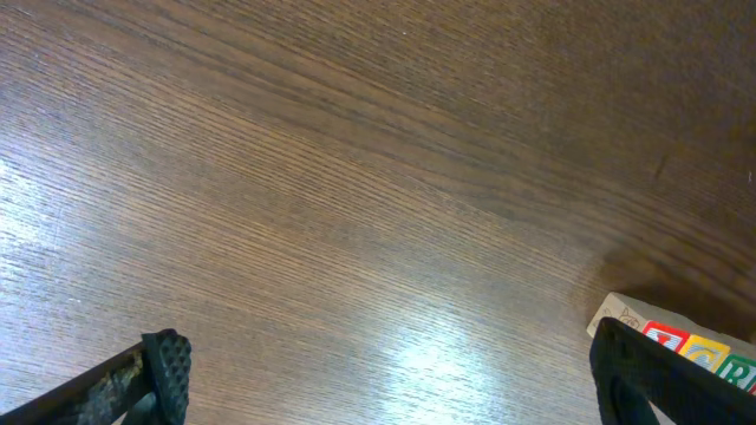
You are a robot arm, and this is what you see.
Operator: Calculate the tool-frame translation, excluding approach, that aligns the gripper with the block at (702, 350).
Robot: Right 7.1 in; down 3.5 in.
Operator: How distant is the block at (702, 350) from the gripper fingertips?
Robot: About 8.6 in.
